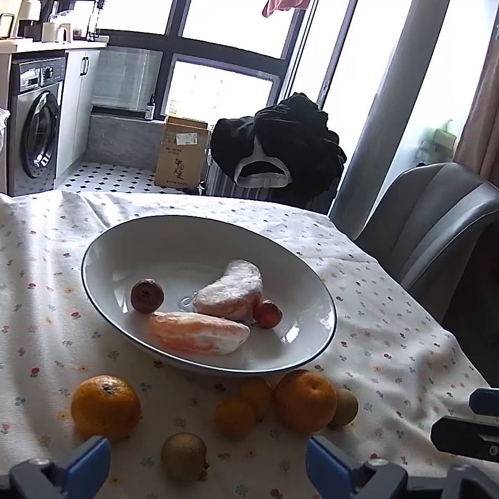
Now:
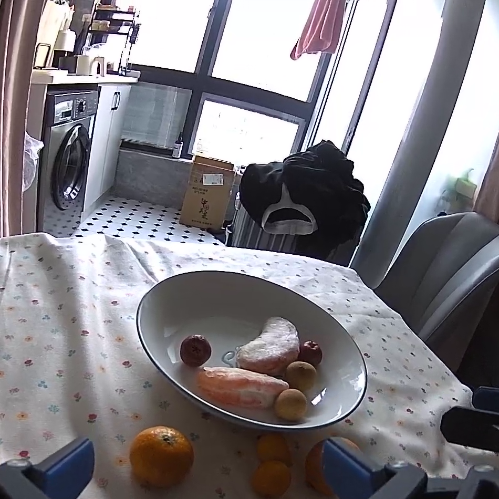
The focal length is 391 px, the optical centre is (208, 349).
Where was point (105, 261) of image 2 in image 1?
[60, 215]
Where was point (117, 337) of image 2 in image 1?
[67, 288]
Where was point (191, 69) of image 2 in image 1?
[162, 30]
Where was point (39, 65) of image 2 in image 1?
[3, 35]
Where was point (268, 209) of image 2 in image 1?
[240, 163]
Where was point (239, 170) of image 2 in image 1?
[212, 128]
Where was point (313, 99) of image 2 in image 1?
[287, 55]
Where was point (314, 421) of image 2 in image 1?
[278, 364]
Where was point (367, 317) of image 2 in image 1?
[340, 261]
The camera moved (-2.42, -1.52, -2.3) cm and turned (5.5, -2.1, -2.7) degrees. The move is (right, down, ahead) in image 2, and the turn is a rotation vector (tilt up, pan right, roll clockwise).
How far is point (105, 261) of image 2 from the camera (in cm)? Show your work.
Same point in image 1: (60, 215)
Lens distortion: too large to triangulate
Estimated depth ~ 44.8 cm
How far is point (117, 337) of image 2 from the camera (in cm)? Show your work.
Same point in image 1: (67, 288)
Lens distortion: too large to triangulate
Estimated depth ~ 34.6 cm
